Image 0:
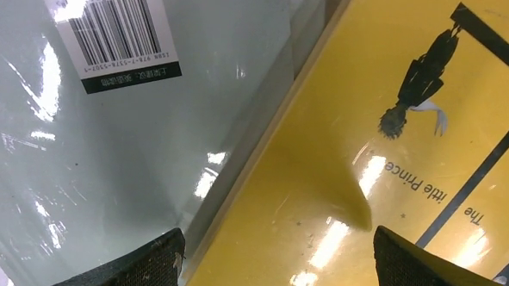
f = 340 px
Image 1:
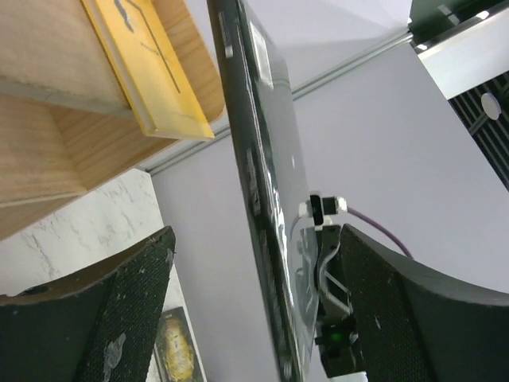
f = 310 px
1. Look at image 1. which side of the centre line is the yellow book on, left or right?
Left.
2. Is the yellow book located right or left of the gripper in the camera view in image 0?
Right.
